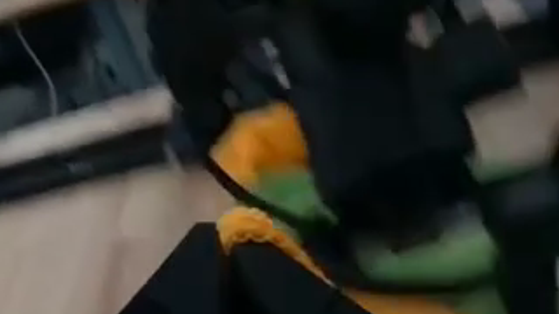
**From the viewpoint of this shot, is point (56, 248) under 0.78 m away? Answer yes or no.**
Yes.

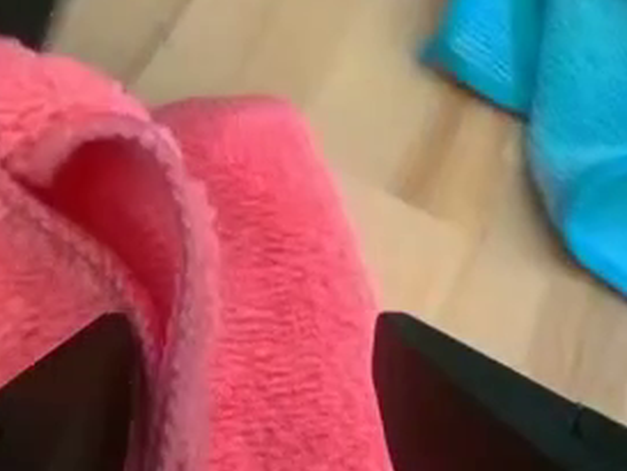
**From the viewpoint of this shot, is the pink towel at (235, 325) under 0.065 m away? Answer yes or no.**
No.

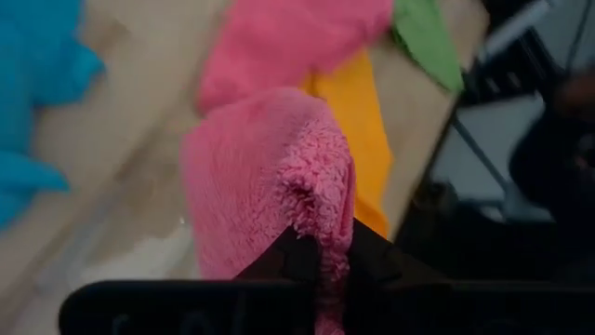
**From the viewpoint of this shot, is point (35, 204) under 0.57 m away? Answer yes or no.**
Yes.

